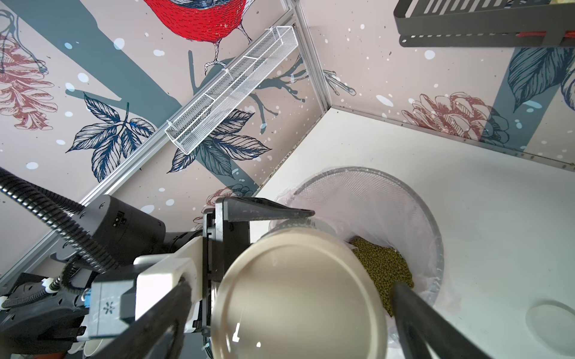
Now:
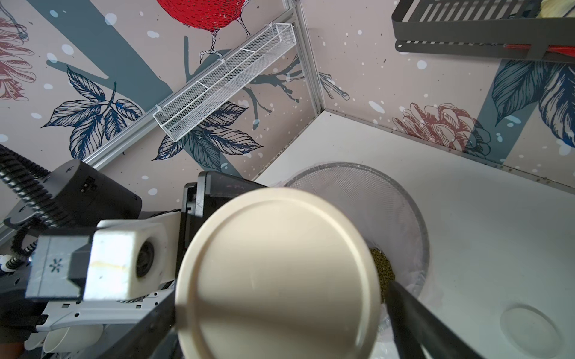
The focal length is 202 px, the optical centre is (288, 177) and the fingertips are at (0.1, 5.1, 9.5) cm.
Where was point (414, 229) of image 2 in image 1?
[428, 233]
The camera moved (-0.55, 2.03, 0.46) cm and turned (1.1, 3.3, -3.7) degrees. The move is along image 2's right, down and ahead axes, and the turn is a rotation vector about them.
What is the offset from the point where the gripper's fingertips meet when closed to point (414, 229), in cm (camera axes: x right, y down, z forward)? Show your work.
Same point in image 1: (428, 233)
Lens distortion: small
Corrected for the turn = (428, 233) rotated by (-1.1, -3.3, 3.7) degrees = (408, 243)
Parallax in y = 243 - 229 = 14 px
Pixels from centre = 243 - 177 = 66 px
Depth = (focal length * move down - pixels from centre * move ahead) / parallax = (202 * 2.03 - 66 * 0.46) / 14 = (410.06 - 30.36) / 14 = 379.7 / 14 = 27.1 cm
Right of the camera ~ 17.0 cm
Down from the camera ~ 6.6 cm
Offset = (right, down, depth) - fingertips = (17.0, 6.6, 27.1) - (0.1, 5.1, 9.5) = (16.9, 1.5, 17.6) cm
If I closed now, would that point be between the fingertips? no
